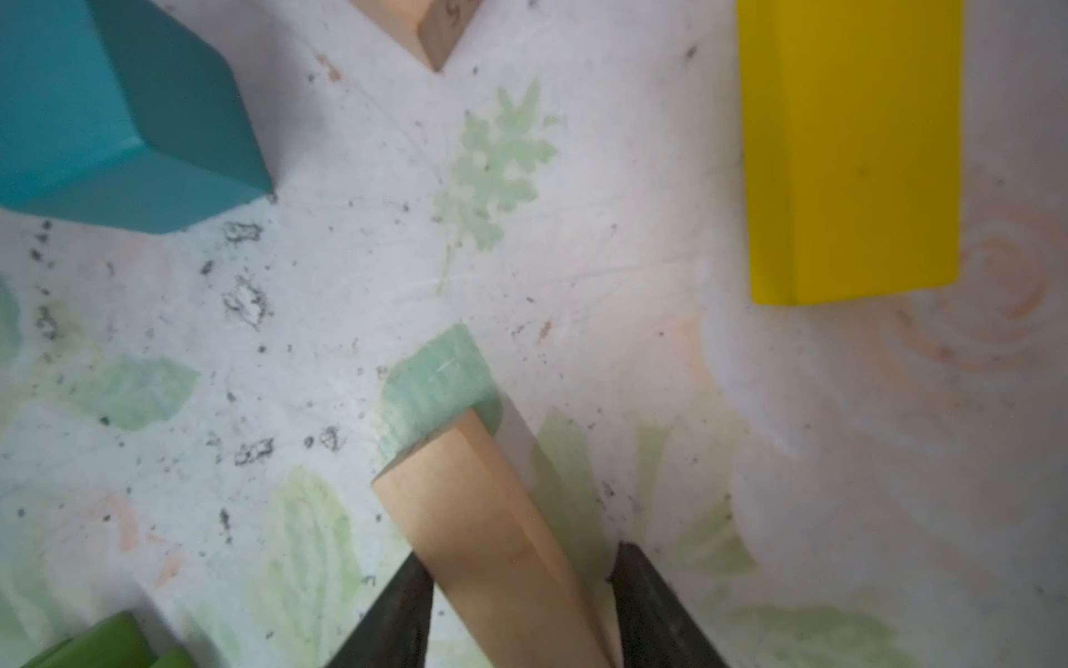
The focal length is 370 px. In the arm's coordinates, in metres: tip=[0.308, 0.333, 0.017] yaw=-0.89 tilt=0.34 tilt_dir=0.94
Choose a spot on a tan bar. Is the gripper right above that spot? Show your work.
Tan bar: pixel (492, 520)
Going straight down, the gripper lands at: (519, 567)
Gap right in the image ≈ -0.005 m
Gap up in the image ≈ 0.019 m
Image right, in the arm's axes = (cos(yaw), sin(yaw)) = (cos(-0.89), sin(-0.89)) = (0.629, -0.777)
Image up, in the arm's axes = (-sin(yaw), cos(yaw)) = (0.777, 0.629)
Move = gap right × image right + gap up × image up = -0.005 × (0.629, -0.777) + 0.019 × (0.777, 0.629) = (0.012, 0.016) m
Goal = tip + move = (0.308, 0.333) + (0.012, 0.016) = (0.320, 0.349) m
Distance to move = √(0.012² + 0.016²) = 0.02000 m
Lined up (within 0.02 m)? 0.02000 ≥ 0.02, so no
